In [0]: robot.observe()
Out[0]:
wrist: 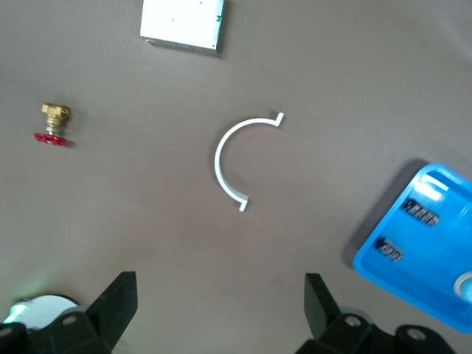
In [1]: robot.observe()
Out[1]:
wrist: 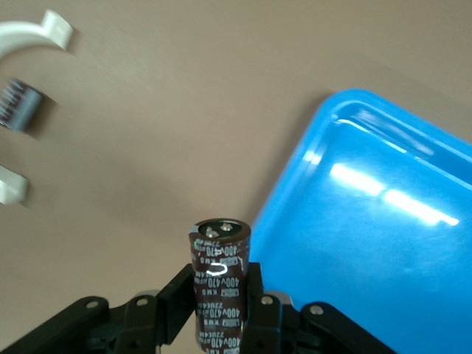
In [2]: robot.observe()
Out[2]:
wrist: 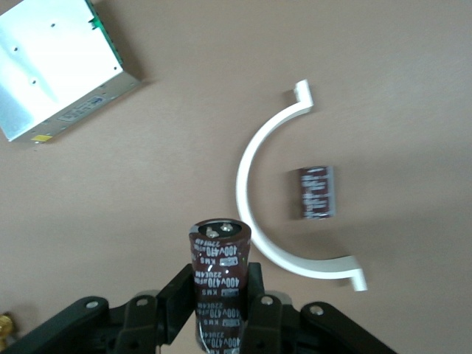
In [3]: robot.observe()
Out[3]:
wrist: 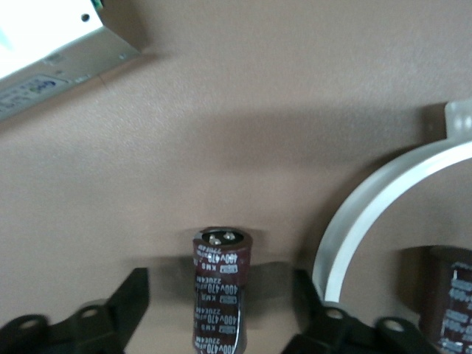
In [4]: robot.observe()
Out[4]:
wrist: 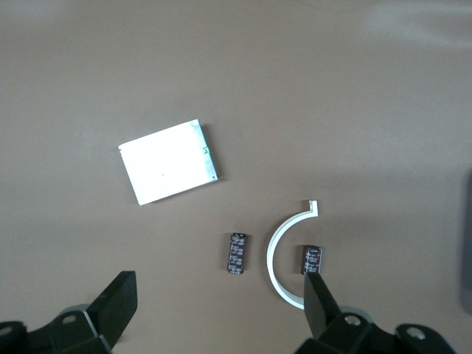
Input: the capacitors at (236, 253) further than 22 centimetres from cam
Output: Yes.
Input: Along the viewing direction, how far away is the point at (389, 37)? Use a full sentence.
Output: The point at (389, 37) lies at roughly 47 centimetres from the camera.
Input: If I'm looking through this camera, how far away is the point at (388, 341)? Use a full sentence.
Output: The camera is separated from the point at (388, 341) by 10 centimetres.
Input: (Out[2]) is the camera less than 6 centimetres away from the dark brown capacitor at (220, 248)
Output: No.
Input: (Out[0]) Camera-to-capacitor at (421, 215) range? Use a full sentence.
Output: The capacitor at (421, 215) is at a depth of 55 centimetres.
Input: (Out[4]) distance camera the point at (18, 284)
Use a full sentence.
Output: The distance between the lens and the point at (18, 284) is 49 centimetres.
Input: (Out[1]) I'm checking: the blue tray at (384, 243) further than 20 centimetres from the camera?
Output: Yes.
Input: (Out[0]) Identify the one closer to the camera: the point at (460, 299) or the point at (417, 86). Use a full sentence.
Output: Between the point at (460, 299) and the point at (417, 86), the one closer to the camera is the point at (417, 86).
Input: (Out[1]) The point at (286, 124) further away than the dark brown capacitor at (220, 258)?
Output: Yes.
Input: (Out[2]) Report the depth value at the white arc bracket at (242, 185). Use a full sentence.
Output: From where the picture was taken, the white arc bracket at (242, 185) is about 26 centimetres away.
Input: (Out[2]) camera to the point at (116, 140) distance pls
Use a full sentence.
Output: In camera coordinates, the point at (116, 140) has a depth of 30 centimetres.
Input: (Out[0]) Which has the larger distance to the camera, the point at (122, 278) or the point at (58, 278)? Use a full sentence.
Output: Measured from the camera, the farther of the point at (122, 278) and the point at (58, 278) is the point at (58, 278).
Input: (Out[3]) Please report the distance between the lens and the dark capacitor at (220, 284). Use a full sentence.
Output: From the lens, the dark capacitor at (220, 284) is about 13 centimetres away.
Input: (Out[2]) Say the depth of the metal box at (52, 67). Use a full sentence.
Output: The estimated depth of the metal box at (52, 67) from the camera is 26 centimetres.
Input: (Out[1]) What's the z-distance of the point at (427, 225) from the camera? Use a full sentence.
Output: Seen from the camera, the point at (427, 225) lies at a depth of 29 centimetres.
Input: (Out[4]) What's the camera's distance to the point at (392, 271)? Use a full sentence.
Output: The z-distance from the camera to the point at (392, 271) is 49 centimetres.
